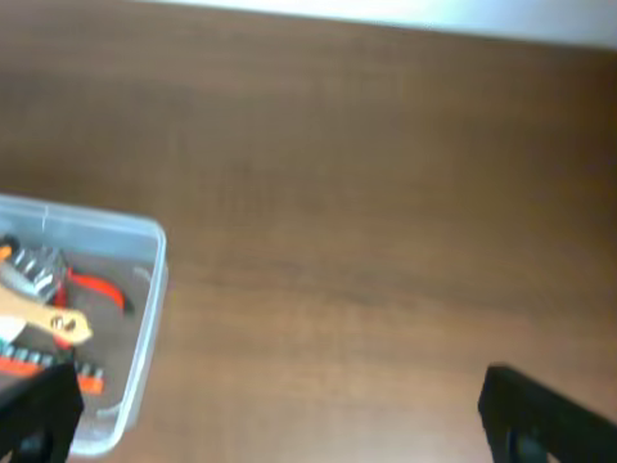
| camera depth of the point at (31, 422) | 0.073 m |
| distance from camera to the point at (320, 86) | 0.567 m |
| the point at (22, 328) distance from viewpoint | 0.378 m |
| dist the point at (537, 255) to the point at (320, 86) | 0.346 m |
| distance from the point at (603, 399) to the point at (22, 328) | 0.602 m |
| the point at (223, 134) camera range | 0.515 m |
